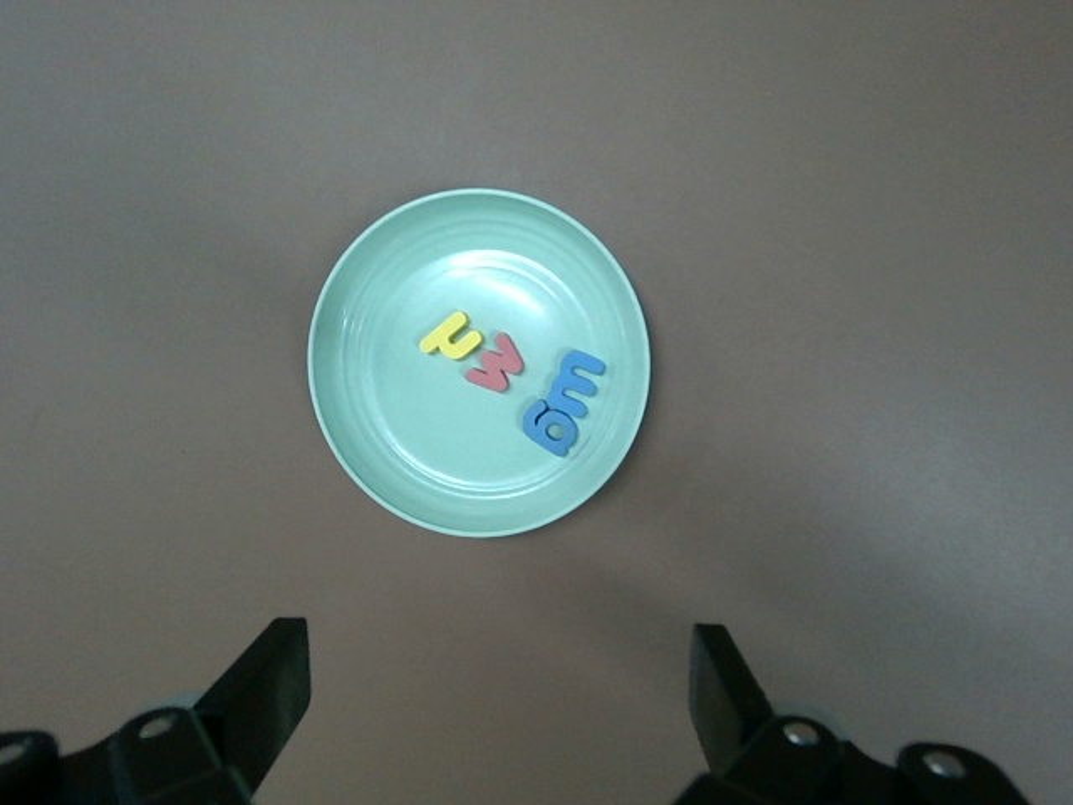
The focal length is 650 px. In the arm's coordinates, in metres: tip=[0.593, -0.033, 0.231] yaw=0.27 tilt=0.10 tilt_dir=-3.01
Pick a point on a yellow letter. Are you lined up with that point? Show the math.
Yellow letter: at (451, 336)
Where the gripper would land: (561, 487)
Error right in the picture ≈ -0.065 m
Error up in the picture ≈ 0.090 m
Picture right, in the arm's axes = (cos(yaw), sin(yaw)) = (cos(0.27), sin(0.27)) = (0.964, 0.267)
Picture up, in the arm's axes = (-sin(yaw), cos(yaw)) = (-0.267, 0.964)
Move = error right × picture right + error up × picture up = -0.065 × (0.964, 0.267) + 0.090 × (-0.267, 0.964) = (-0.087, 0.069) m
Goal = tip + move = (0.593, -0.033) + (-0.087, 0.069) = (0.506, 0.036) m
Distance to move = √((-0.087)² + 0.069²) = 0.111 m
Lined up (within 0.02 m)? 0.111 ≥ 0.02, so no
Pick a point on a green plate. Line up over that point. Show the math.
Green plate: at (421, 453)
Where the gripper would land: (561, 487)
Error right in the picture ≈ -0.087 m
Error up in the picture ≈ 0.019 m
Picture right, in the arm's axes = (cos(yaw), sin(yaw)) = (cos(0.27), sin(0.27)) = (0.964, 0.267)
Picture up, in the arm's axes = (-sin(yaw), cos(yaw)) = (-0.267, 0.964)
Move = error right × picture right + error up × picture up = -0.087 × (0.964, 0.267) + 0.019 × (-0.267, 0.964) = (-0.089, -0.005) m
Goal = tip + move = (0.593, -0.033) + (-0.089, -0.005) = (0.504, -0.038) m
Distance to move = √((-0.089)² + (-0.005)²) = 0.089 m
Lined up before the move (within 0.02 m)? 0.089 ≥ 0.02, so no
